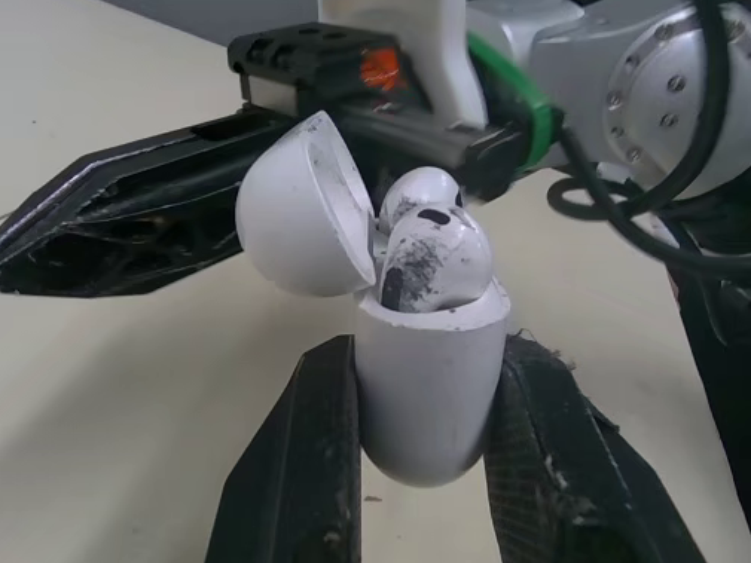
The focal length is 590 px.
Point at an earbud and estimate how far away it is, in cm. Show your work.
Pixel: (437, 266)
Edges: (385, 259), (491, 259)
Size in the image = 491 - 385 = 106 px
Physical size ≈ 1.3 cm
Depth = focal length × physical size / size in the image = 590 × 1.3 / 106 = 7.2 cm
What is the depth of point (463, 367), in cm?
7.2
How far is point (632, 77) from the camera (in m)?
0.186
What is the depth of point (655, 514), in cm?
5.9
